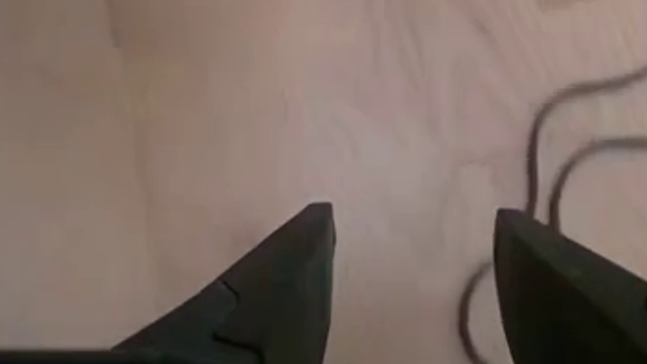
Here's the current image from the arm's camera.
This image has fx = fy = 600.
| range to point [125, 309] | 6.9 inches |
| point-to-point distance point [249, 57]–point [416, 228] | 3.0 inches |
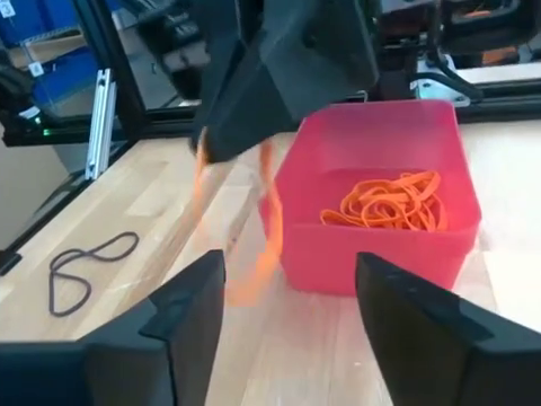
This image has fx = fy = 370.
| range to the red basket @ [379, 243] | 8.2 inches |
| point-to-point distance the red basket @ [379, 243]–point [424, 282] | 4.9 inches |
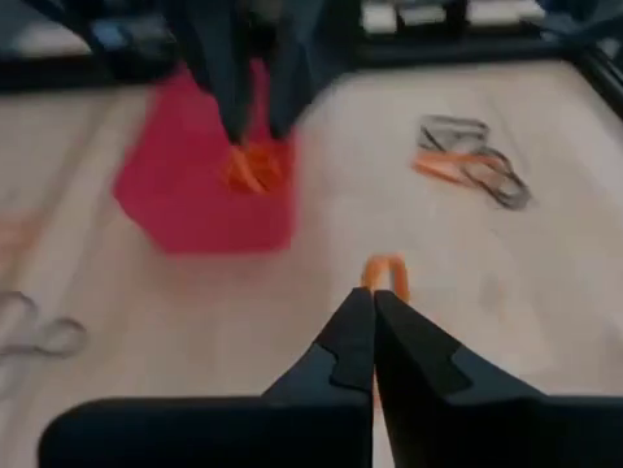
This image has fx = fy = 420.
| range to point [100, 102] | 19.6 inches |
| point-to-point distance point [493, 354]–point [201, 294] | 7.9 inches |
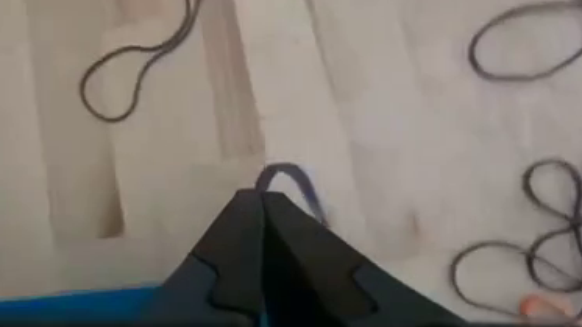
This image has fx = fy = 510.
| range to point [100, 112] | 12.0 inches |
| point-to-point distance point [471, 47]–point [512, 10] | 1.3 inches |
